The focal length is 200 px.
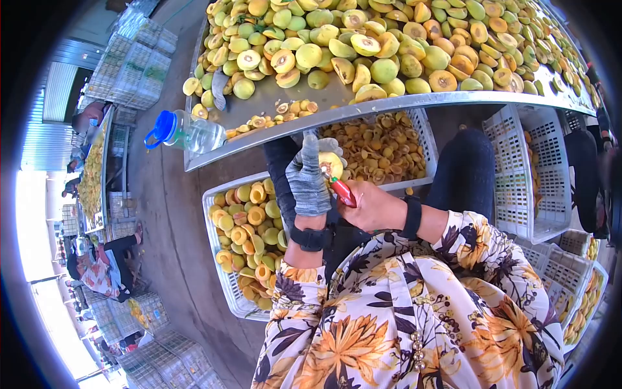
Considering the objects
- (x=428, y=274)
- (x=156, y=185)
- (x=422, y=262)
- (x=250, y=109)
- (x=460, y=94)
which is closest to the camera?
(x=428, y=274)

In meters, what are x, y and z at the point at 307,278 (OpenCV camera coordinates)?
(-0.020, 0.125, 0.307)

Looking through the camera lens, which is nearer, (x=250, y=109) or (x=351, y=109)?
(x=351, y=109)

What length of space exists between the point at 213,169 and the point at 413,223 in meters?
1.06

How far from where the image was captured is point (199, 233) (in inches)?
40.63

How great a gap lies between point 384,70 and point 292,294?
45.4 centimetres

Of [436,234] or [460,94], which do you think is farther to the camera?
[460,94]

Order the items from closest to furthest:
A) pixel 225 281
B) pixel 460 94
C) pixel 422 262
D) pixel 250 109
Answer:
pixel 422 262
pixel 460 94
pixel 250 109
pixel 225 281

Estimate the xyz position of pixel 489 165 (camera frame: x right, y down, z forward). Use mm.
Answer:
(353, -75, 298)

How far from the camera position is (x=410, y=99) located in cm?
32.7

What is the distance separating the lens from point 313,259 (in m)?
0.32

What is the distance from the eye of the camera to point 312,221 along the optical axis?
29.7cm

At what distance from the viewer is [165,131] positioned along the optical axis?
0.30m

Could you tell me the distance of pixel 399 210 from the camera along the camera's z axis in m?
0.26

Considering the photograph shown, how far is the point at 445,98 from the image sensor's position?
30.5 centimetres

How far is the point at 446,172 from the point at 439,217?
199 mm

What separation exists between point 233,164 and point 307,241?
31.96 inches

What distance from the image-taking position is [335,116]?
369 millimetres

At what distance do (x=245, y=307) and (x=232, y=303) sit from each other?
61 millimetres

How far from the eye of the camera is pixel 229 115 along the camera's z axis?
1.667 ft

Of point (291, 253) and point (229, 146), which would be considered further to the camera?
point (229, 146)

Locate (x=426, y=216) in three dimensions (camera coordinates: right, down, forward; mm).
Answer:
(145, 21, 244)

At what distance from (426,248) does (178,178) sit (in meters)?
1.36
